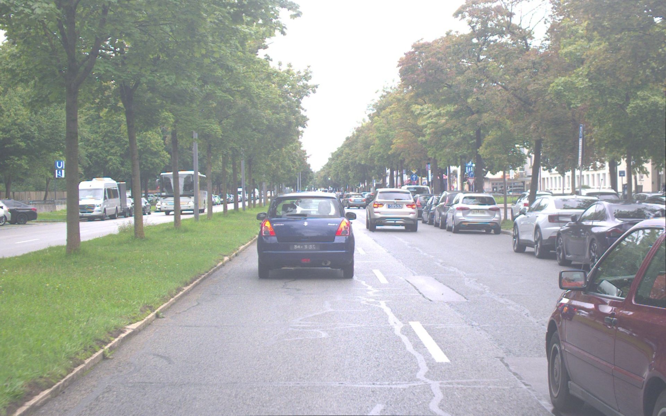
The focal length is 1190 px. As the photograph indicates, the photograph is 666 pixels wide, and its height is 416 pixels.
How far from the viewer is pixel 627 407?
6.52 m

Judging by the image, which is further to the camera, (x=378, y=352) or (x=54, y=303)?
(x=54, y=303)

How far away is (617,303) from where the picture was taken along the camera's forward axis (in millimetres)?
6891

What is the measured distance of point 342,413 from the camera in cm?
812

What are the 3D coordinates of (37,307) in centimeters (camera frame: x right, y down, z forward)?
(-332, 117, 1345)

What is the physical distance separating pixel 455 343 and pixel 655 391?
591 cm

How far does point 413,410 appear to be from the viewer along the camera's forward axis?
8.38 m

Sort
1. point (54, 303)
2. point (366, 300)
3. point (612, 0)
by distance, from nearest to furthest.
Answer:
point (54, 303), point (366, 300), point (612, 0)

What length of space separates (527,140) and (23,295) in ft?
125

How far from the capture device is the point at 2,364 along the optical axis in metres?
8.71

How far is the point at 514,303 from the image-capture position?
53.4 ft

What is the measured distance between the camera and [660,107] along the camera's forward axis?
1100 inches

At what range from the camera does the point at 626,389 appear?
6.43 m

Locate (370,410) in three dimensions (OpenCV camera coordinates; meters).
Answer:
(0.28, 1.45, 8.35)

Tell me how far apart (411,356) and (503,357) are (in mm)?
859

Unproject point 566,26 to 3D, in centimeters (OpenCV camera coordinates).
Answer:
(738, -552, 3720)

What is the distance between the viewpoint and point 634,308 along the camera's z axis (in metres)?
6.78

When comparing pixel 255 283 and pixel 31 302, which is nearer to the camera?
pixel 31 302

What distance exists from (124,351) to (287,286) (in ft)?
26.1

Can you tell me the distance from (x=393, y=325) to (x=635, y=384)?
7339 mm

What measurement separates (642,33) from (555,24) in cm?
2146

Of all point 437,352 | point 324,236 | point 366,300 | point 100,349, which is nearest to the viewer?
point 100,349
